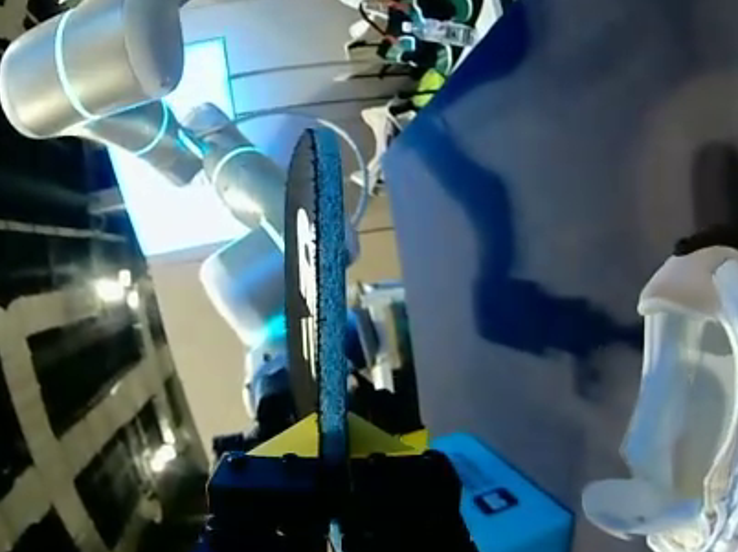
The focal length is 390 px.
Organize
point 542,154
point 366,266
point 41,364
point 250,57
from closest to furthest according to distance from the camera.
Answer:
point 542,154 < point 250,57 < point 366,266 < point 41,364

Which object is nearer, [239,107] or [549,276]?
[549,276]

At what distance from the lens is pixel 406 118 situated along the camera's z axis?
158.6 cm

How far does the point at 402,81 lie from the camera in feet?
6.817

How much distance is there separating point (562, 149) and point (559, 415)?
12.67 inches

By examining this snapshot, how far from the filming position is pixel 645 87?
23.4cm

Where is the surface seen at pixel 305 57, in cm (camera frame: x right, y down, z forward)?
(-34.7, -126.1, 197.0)

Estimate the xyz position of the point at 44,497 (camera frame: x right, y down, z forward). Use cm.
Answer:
(-379.1, 274.4, 283.5)

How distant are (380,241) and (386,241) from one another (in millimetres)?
35

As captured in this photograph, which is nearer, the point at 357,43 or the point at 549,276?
the point at 549,276

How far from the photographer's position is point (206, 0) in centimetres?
176.8

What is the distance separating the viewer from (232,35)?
184.5cm

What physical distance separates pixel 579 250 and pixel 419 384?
72.6 cm

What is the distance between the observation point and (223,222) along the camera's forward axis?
1871mm

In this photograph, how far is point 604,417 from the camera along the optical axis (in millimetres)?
350

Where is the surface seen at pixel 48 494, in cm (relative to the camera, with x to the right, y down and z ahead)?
(-379.9, 273.2, 292.6)

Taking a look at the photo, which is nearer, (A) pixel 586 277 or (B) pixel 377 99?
(A) pixel 586 277

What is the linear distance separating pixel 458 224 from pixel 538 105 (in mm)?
297

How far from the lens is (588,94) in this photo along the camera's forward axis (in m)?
0.303

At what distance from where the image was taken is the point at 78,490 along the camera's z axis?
3.467 meters

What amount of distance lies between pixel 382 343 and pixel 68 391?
478.5 cm

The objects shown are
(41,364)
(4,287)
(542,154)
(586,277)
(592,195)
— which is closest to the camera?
(592,195)

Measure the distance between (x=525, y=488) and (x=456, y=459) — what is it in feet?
0.542
